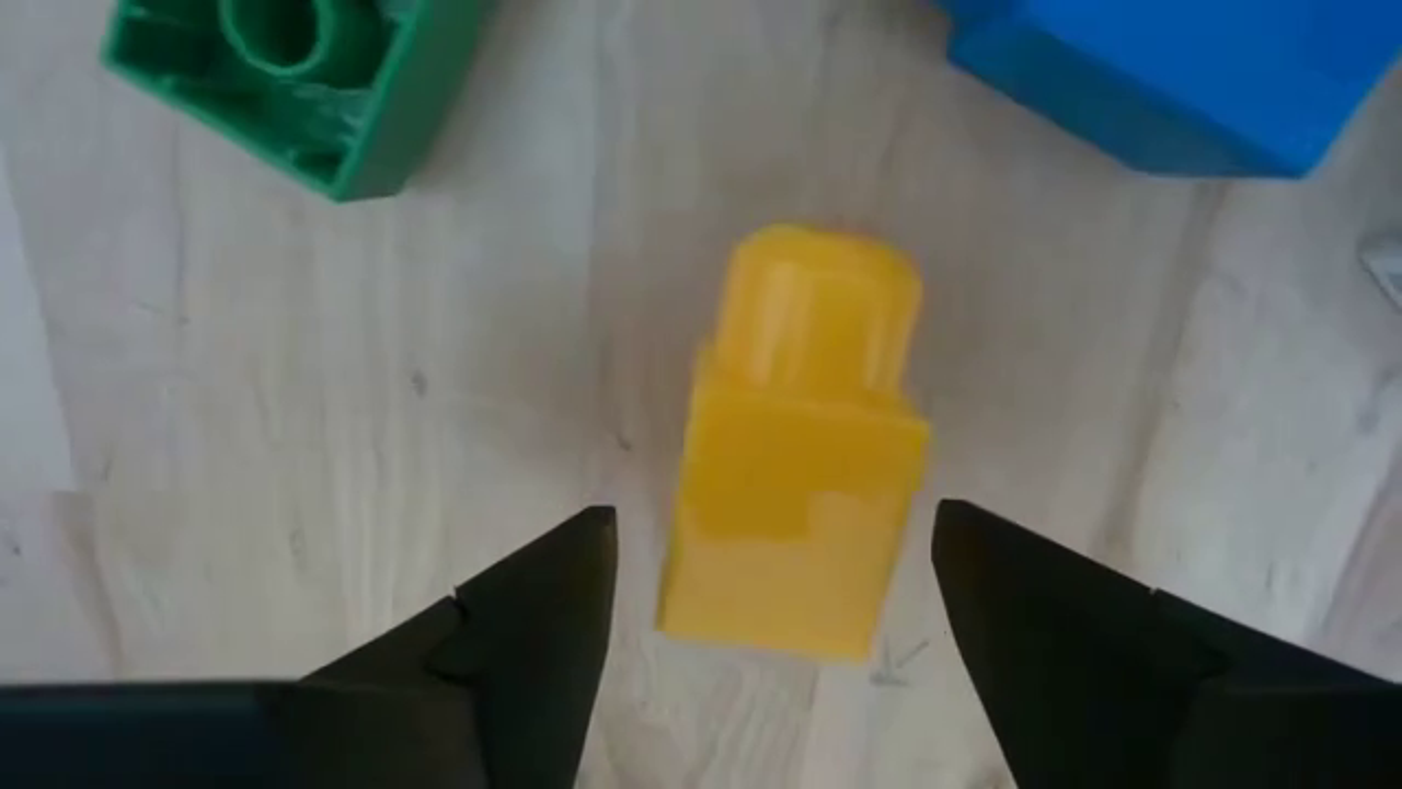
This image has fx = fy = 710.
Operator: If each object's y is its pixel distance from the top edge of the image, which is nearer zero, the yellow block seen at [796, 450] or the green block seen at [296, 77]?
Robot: The green block
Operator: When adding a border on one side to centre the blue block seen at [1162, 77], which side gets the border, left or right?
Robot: Right
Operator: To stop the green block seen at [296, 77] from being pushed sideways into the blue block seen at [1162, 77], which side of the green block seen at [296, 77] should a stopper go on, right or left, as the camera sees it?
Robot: Right
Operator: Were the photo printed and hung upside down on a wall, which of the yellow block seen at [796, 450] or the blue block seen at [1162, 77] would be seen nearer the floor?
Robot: The blue block
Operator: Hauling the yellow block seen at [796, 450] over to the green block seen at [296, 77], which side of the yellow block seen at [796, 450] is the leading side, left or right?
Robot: Left
